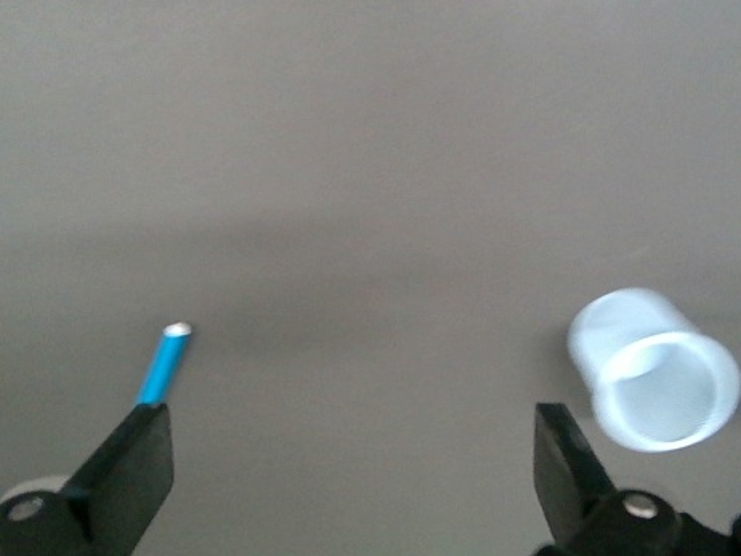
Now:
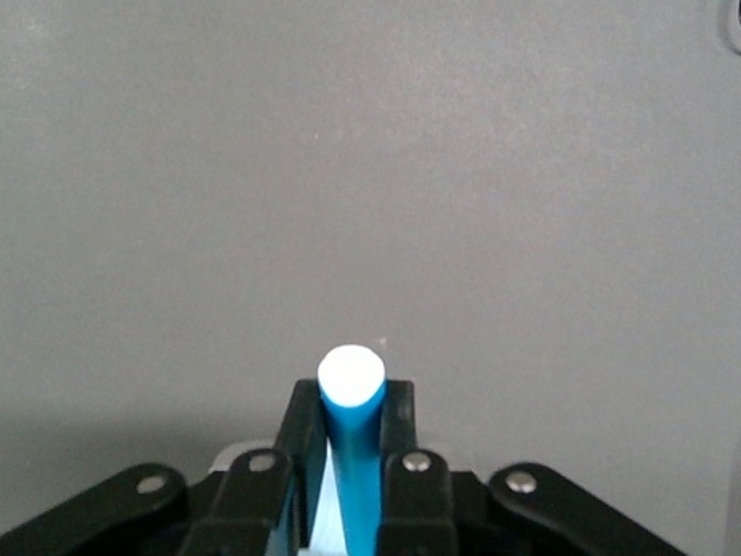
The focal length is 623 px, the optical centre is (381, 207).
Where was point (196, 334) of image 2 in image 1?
[524, 263]
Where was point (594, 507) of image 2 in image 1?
on the gripper
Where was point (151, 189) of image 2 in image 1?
[479, 180]
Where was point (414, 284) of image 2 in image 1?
[665, 208]
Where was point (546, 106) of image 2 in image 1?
out of view
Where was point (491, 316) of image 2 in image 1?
[721, 219]
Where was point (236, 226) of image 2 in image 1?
[539, 193]
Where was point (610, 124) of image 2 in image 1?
out of view
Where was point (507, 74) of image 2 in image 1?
[722, 45]
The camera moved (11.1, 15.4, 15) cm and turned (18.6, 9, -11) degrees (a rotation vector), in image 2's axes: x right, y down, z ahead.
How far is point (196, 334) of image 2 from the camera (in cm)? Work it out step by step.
Match in image 1: (524, 263)
Lens distortion: small
Corrected for the turn = (524, 263) rotated by (-18.6, -9, 11) degrees = (397, 496)
Disparity in x = 397 - 196 = 201 px
Pixels from centre = 397 - 381 = 16 px
Depth = (focal length * move right - pixels from centre * move ahead) / disparity = (623 * 11.1 - 16 * 15) / 201 = (6915.3 - 240) / 201 = 6675.3 / 201 = 33.2 cm
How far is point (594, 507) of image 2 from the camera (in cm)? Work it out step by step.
Match in image 1: it moves with the camera, so can't triangulate
Estimated depth ≈ 10.4 cm
